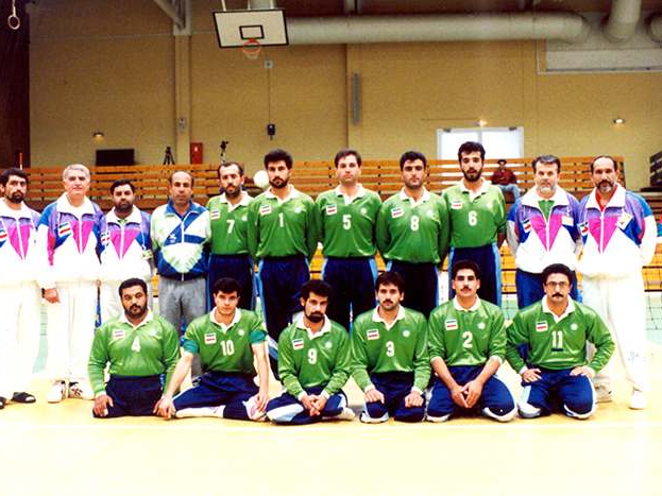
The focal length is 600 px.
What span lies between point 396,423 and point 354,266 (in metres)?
1.40

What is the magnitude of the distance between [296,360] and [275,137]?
15349mm

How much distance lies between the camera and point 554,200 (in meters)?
5.50

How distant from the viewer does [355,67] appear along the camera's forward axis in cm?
1896

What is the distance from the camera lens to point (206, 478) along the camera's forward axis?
11.8ft

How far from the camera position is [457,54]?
18.9m

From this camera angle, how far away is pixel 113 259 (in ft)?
18.8

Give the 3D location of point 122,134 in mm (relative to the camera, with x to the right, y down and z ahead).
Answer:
(-6925, -3779, 19882)

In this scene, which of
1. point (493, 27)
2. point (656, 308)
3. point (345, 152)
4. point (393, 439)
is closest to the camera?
point (393, 439)

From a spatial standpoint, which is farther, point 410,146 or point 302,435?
point 410,146

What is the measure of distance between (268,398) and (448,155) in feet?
52.0

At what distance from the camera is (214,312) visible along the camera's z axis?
5121 millimetres

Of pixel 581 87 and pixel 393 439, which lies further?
pixel 581 87

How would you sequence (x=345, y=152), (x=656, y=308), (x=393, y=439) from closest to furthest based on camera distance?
(x=393, y=439) < (x=345, y=152) < (x=656, y=308)

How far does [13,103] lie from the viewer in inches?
760

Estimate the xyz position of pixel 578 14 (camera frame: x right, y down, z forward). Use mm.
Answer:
(7448, -7034, 18107)

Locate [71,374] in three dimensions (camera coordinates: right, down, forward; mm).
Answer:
(-2501, 1220, 5765)

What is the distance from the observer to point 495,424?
15.4 feet

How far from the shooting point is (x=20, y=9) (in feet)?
64.9

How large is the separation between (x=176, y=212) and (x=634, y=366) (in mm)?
4377

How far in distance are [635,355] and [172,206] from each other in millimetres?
4425

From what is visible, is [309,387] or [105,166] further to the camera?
[105,166]

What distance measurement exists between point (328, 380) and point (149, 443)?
1.48 meters
